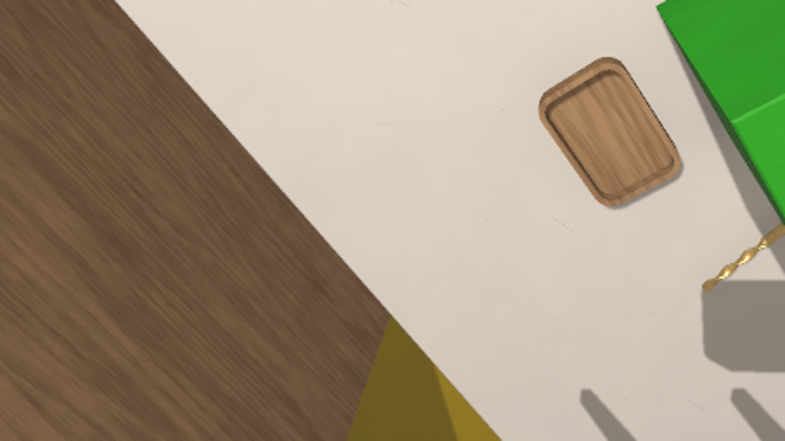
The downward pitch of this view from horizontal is 57 deg.
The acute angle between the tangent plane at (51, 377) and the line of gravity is 0 deg.
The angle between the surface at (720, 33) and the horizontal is 90 deg.
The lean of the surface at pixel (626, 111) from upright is 90 deg.
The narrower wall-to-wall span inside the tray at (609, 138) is 42 millimetres.
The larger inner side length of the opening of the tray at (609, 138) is 64 millimetres.
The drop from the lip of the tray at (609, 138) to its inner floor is 8 millimetres.
